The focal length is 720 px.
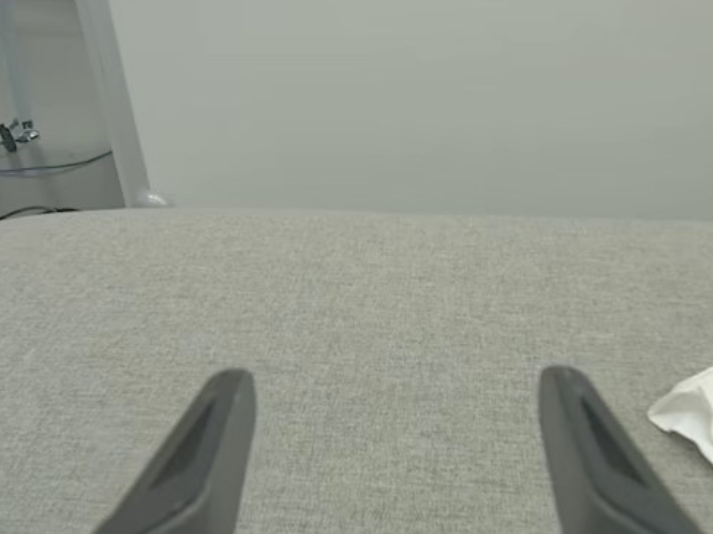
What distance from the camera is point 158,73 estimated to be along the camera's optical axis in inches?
24.49

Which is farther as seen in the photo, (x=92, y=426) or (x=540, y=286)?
(x=540, y=286)

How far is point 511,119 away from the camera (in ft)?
1.92

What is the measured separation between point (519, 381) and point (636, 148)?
394 millimetres

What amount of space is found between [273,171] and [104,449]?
1.457 feet

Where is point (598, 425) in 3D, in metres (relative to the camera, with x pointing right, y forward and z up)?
(0.031, 0.088, -0.020)

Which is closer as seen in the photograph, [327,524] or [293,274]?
[327,524]

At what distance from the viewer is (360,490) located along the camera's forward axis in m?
0.21

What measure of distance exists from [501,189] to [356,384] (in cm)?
40.2

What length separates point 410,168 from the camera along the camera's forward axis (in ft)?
2.05

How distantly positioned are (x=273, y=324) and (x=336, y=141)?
1.186ft

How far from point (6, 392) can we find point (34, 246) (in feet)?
0.43

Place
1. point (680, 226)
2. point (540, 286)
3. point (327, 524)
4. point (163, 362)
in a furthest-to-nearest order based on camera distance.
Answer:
1. point (680, 226)
2. point (540, 286)
3. point (163, 362)
4. point (327, 524)

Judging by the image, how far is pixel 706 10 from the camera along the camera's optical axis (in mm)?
519

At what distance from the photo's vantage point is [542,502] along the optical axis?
0.20 metres

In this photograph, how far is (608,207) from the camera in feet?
1.99

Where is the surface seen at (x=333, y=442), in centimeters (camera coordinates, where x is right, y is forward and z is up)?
(-0.8, 22.6, -5.7)

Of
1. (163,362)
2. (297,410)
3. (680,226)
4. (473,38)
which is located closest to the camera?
(297,410)

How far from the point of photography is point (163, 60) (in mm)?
616

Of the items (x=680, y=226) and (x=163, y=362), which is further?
(x=680, y=226)

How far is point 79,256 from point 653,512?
1.088ft

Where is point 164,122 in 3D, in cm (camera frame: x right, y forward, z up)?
(-16.8, 64.5, 12.6)

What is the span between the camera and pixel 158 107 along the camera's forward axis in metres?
0.64
